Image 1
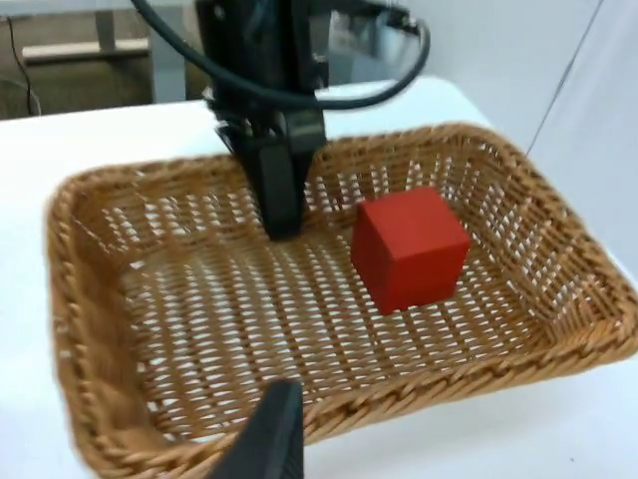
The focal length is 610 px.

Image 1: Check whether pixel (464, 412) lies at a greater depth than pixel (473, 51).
No

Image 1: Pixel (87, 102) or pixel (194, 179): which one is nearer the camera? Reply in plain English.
It looks like pixel (194, 179) is nearer.

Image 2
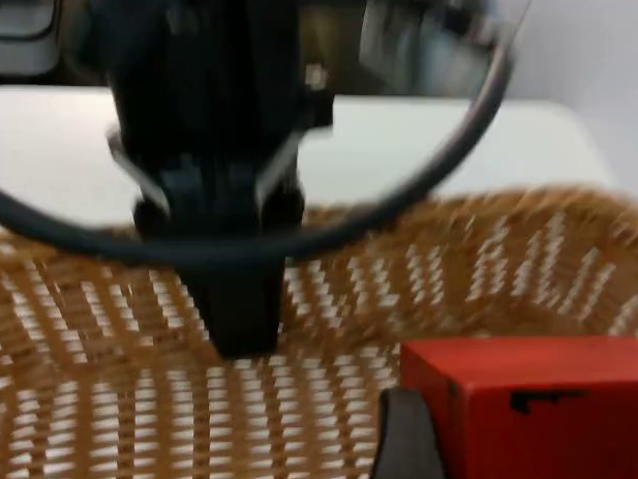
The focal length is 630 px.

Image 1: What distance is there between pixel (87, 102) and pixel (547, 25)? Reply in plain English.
About 171.8 cm apart.

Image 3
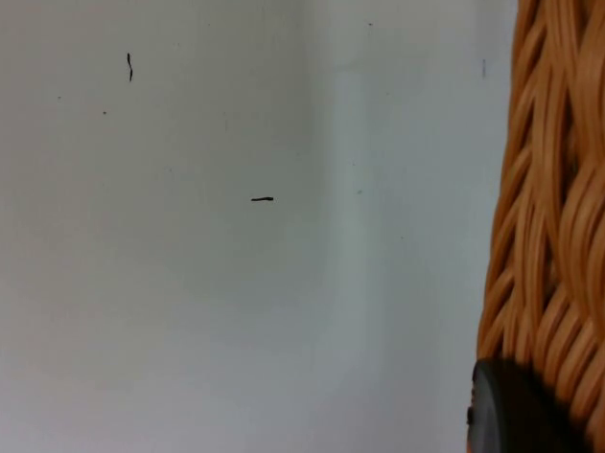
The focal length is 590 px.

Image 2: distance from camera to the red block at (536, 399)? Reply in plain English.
Depth: 8.6 cm.

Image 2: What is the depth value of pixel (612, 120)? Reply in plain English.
Close to 72.7 cm.

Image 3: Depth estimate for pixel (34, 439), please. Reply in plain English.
Somewhere near 31.7 cm.

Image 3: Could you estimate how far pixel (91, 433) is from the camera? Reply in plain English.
Looks like 33.0 cm.

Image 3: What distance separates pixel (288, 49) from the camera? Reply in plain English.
It's roughly 35.3 cm from the lens.

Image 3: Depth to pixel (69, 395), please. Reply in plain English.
That's 32.2 cm.

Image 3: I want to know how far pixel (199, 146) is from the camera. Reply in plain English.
33.6 cm.

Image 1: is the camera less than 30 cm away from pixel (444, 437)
No

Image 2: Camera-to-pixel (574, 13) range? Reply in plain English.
77.8 cm, roughly.

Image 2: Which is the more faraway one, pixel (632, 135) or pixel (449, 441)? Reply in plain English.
The more distant is pixel (632, 135).

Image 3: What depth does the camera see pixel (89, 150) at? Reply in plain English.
Roughly 31.1 cm.

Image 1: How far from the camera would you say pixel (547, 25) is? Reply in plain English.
Roughly 74.7 cm.

